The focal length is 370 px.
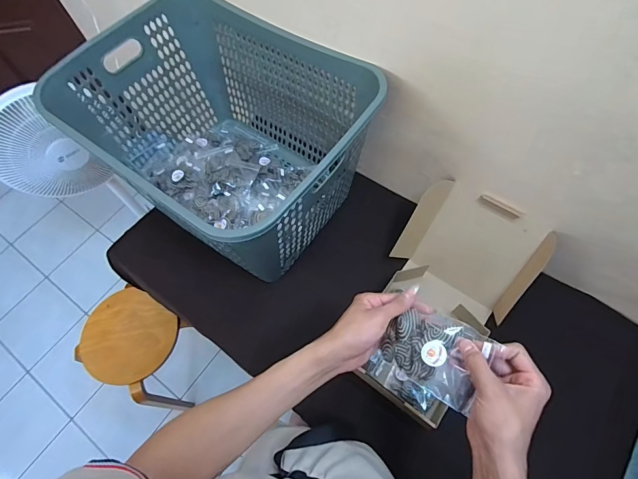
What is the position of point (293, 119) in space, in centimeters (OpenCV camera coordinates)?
(-6.6, -30.4, 93.1)

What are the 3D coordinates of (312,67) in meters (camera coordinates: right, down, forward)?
(-0.013, -0.358, 0.764)

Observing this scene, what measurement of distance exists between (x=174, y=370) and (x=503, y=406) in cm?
131.7

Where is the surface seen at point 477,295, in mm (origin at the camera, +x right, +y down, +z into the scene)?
(343, 121, 794)

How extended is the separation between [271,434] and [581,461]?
23.65 inches

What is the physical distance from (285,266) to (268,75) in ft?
1.486

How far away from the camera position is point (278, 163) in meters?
0.980

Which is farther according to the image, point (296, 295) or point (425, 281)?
point (296, 295)

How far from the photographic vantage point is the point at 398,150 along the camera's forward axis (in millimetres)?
819

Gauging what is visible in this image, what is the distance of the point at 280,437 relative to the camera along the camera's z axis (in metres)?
0.539

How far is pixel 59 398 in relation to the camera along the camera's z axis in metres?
1.544

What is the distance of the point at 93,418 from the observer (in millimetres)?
1492

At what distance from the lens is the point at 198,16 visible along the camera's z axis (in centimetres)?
85.5

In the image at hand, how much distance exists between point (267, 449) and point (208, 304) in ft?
1.601

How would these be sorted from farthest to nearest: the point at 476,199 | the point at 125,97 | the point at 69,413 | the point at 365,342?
the point at 69,413 > the point at 125,97 > the point at 476,199 > the point at 365,342

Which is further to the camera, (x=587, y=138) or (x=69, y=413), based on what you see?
(x=69, y=413)

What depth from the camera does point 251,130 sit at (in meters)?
1.040

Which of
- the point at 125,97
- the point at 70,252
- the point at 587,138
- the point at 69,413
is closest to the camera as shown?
the point at 587,138

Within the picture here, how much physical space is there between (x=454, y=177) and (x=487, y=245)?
6.28 inches

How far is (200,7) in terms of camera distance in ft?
2.770

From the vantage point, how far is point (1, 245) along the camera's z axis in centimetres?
182.4

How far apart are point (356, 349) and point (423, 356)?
0.273 ft

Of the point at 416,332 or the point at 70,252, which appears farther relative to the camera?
the point at 70,252
